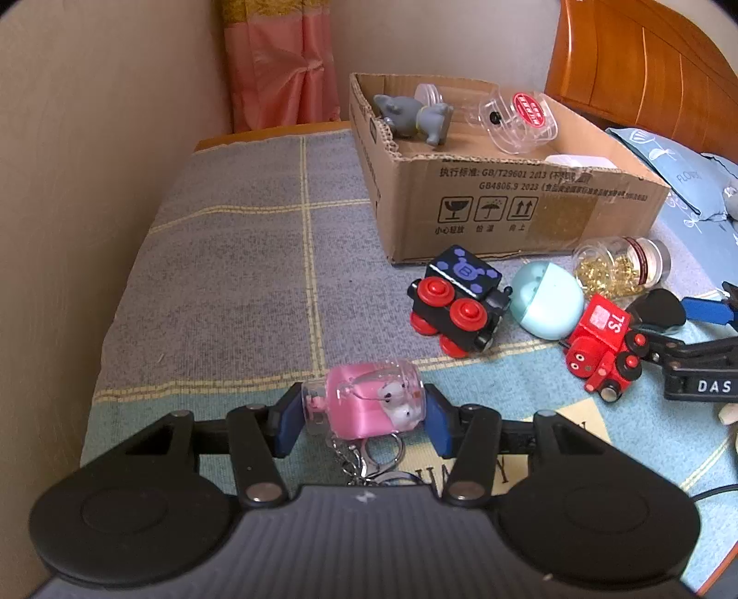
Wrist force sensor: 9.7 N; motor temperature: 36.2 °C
distance camera the light blue ball at (546, 300)
Around 176 millimetres.
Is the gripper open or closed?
Partly closed, around an object
Distance of the pink keychain toy at (373, 398) from the lens?
It's roughly 123 millimetres from the lens.
Along the viewing direction, how far away is pixel (138, 372)?
The camera is 161 millimetres from pixel (138, 372).
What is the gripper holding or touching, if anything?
A clear capsule keychain with a pink inside
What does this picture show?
A robot gripper is over a table covered with a patchwork cloth, with toy trains, a light blue ball, a small jar and a cardboard box on it.
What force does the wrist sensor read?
9.7 N
